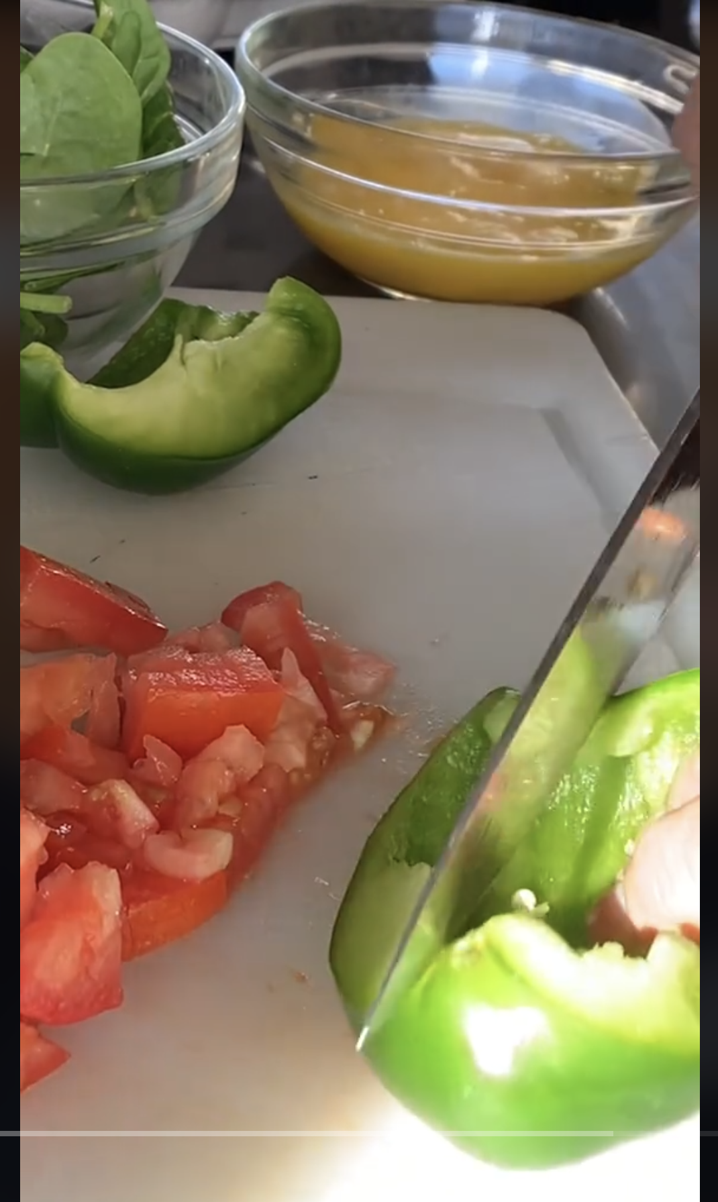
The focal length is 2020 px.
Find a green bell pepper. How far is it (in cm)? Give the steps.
Pixel: (529, 950)
Endpoints: (508, 1166), (612, 701)
Apparent span = √((612 − 508)² + (1166 − 701)²) = 476 px
True span ≈ 8.0 cm
Depth = focal length × true span / apparent span = 2020 × 8.0 / 476 = 33.9 cm
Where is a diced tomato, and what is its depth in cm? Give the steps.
Pixel: (201, 702)
Endpoints: (125, 720), (279, 685)
Apparent span = √((279 − 125)² + (720 − 685)²) = 158 px
True span ≈ 3.1 cm
Depth = focal length × true span / apparent span = 2020 × 3.1 / 158 = 39.6 cm
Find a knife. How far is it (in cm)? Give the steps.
Pixel: (555, 705)
Endpoints: (364, 1046), (695, 397)
Apparent span = √((695 − 364)² + (1046 − 397)²) = 729 px
True span ≈ 12.5 cm
Depth = focal length × true span / apparent span = 2020 × 12.5 / 729 = 34.6 cm
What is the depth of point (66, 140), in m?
0.489
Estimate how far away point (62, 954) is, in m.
0.350
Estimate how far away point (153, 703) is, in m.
0.394
